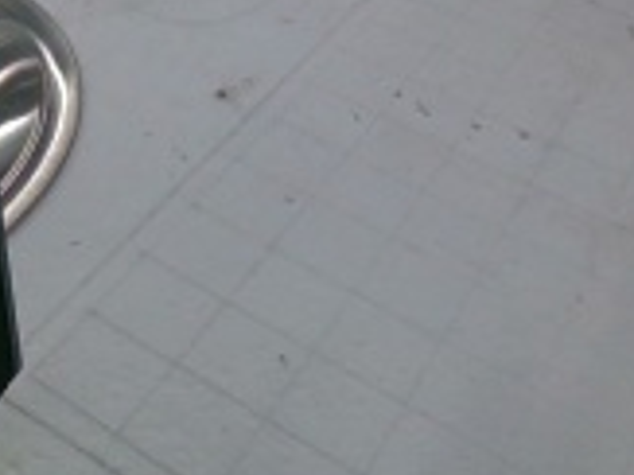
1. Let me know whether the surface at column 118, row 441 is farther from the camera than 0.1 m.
Yes
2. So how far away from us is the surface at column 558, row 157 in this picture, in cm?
~24 cm
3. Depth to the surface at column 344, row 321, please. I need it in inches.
~8 in
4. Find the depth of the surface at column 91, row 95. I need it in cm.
~24 cm
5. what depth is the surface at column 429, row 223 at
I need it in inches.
~9 in
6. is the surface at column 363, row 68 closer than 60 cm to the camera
Yes
